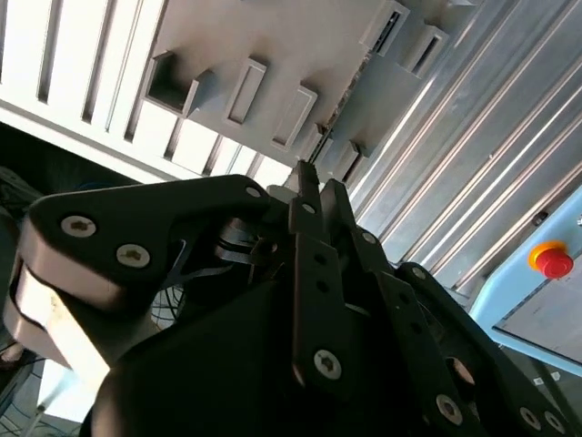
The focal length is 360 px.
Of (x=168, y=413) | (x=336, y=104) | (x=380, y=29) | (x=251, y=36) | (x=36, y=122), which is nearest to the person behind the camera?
(x=168, y=413)

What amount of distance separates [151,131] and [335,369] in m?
0.323

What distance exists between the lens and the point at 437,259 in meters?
0.408

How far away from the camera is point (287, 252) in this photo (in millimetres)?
100

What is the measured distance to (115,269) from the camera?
0.071m

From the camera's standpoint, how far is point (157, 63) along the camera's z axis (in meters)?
0.267

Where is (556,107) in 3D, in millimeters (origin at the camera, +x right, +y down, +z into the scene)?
(236, -96, 316)

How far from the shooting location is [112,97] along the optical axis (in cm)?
32.3

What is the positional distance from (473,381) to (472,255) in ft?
1.118

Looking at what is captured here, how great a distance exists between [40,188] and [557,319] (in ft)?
4.959

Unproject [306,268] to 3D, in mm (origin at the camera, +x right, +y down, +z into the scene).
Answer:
(4, 13, 90)

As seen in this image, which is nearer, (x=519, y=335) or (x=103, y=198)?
(x=103, y=198)

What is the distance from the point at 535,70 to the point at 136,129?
35.6 cm

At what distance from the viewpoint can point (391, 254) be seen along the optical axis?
405 mm

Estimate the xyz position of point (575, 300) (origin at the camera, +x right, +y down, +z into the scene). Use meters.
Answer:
(0.313, 0.093, 0.390)

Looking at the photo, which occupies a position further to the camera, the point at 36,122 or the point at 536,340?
the point at 536,340

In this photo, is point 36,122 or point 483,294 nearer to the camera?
point 36,122

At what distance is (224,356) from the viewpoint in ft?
0.220

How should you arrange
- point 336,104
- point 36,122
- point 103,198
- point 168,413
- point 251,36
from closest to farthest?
point 168,413, point 103,198, point 251,36, point 336,104, point 36,122

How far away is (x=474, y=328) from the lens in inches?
4.27

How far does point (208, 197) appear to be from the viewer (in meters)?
0.105

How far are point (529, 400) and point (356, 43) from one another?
27.1 cm

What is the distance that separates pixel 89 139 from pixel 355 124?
0.254 meters
